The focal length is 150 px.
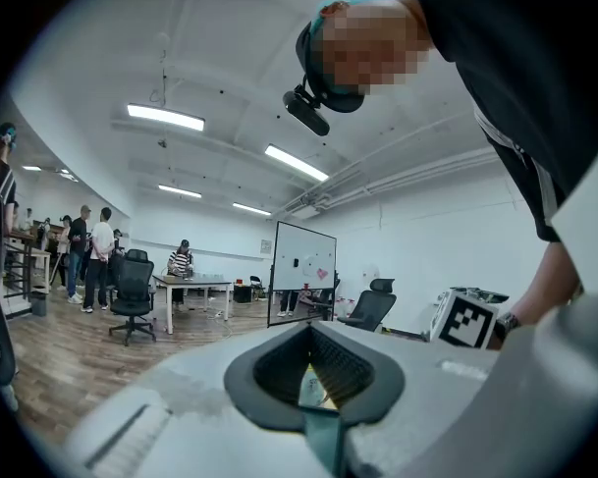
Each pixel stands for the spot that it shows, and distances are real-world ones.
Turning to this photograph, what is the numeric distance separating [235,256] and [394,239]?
15.704 ft

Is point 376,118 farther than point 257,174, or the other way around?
point 257,174

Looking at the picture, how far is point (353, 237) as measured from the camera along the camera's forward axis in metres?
3.299

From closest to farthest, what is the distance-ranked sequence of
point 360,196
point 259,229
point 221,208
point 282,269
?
1. point 282,269
2. point 360,196
3. point 221,208
4. point 259,229

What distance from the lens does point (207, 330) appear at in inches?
73.87

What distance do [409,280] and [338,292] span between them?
1.639m

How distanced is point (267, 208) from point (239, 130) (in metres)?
2.810

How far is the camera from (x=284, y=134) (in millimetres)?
2519

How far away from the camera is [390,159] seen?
2.565 m

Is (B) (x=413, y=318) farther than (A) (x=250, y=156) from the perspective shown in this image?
No

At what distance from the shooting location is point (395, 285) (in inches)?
91.24

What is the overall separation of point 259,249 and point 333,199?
3.374 m

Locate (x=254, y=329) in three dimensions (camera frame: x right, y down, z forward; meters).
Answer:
(-0.762, 1.530, 2.221)

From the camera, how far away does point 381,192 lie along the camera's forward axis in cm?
293.2

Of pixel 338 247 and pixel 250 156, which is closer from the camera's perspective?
pixel 250 156

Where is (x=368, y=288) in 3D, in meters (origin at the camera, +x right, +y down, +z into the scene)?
(1.327, 0.931, 2.567)

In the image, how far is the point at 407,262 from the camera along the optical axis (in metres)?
2.226

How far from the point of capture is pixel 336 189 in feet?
12.569

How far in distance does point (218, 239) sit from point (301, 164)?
3.882m

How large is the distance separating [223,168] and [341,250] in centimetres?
357.1

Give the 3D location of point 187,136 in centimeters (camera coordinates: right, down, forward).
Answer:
(-218.9, -201.8, 220.1)

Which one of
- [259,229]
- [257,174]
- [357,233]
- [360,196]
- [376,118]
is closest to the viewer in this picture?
[376,118]

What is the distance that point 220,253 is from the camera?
4699 millimetres
